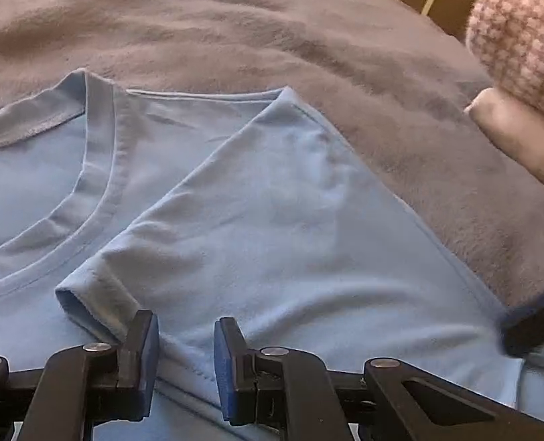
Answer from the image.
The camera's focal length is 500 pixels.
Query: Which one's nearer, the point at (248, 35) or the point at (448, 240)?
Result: point at (448, 240)
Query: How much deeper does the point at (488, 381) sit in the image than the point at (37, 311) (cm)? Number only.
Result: 4.9
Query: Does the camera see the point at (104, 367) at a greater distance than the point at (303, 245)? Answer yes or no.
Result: no
